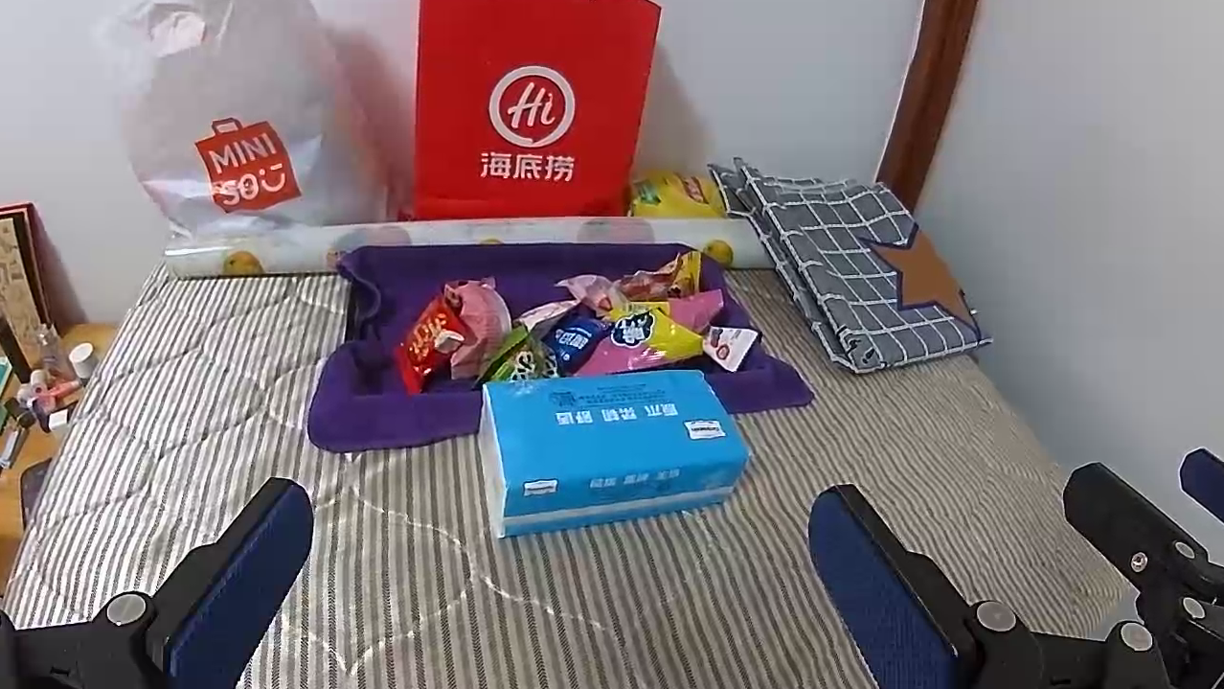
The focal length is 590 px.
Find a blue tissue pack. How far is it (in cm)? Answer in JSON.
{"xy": [616, 445], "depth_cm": 34.3}
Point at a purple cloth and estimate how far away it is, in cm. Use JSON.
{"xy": [360, 406], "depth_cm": 37.5}
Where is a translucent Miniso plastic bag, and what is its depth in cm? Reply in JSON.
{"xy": [243, 129], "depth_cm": 46.6}
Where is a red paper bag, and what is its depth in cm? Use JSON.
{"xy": [531, 78], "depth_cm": 54.0}
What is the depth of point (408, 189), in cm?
67.8
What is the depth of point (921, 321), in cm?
57.1
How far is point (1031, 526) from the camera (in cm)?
37.2
